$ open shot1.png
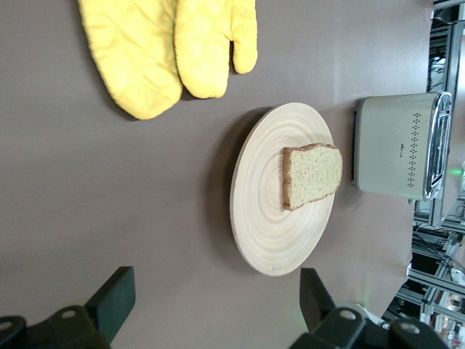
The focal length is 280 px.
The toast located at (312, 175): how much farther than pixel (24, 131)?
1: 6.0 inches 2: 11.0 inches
2
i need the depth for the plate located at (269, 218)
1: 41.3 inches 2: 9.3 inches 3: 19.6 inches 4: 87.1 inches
3
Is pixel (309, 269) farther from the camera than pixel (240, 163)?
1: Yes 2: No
2
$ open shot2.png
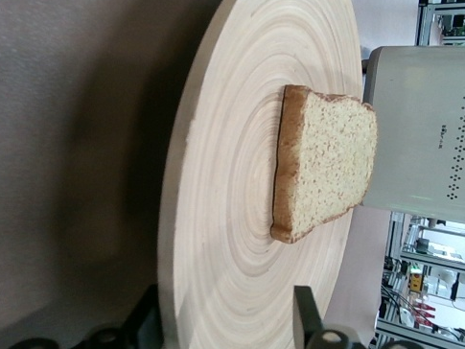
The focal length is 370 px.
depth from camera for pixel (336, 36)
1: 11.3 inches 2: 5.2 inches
1
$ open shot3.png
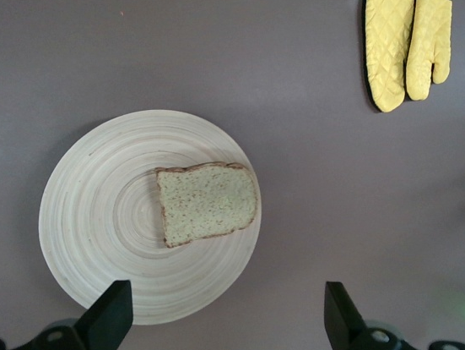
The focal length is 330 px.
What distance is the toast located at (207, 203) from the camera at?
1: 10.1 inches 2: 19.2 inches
2
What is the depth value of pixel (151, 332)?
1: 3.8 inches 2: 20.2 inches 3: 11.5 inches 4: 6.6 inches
2
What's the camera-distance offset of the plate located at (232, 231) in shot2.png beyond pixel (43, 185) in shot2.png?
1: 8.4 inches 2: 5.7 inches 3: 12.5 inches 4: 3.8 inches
4
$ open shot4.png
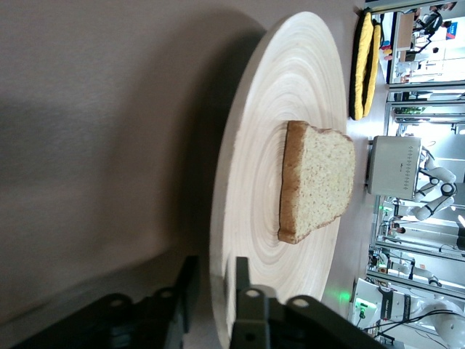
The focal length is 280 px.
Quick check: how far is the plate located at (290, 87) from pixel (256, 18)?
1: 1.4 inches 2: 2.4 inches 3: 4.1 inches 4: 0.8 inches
2
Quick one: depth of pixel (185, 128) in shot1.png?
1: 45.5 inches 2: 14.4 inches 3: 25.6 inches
2
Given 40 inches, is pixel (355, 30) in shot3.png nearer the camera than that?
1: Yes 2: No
1
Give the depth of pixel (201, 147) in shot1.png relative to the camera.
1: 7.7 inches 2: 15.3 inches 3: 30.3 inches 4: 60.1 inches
2
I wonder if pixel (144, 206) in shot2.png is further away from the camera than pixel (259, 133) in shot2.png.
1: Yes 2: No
2
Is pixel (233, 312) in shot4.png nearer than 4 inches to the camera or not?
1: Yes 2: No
2
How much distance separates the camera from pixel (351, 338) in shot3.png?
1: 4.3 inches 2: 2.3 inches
1
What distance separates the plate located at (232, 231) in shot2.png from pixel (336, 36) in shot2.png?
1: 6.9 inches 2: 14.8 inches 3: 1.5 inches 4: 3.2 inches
1
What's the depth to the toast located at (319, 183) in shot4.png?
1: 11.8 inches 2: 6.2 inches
1
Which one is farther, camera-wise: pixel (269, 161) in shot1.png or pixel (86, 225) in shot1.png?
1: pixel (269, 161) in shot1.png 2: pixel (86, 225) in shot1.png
1
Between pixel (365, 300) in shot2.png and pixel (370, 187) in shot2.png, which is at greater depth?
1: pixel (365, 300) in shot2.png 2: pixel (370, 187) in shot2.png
1
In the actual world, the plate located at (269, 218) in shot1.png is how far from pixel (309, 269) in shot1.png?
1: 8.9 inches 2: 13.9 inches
2
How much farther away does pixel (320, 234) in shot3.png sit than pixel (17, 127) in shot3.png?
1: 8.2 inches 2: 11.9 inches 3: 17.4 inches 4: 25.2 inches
1
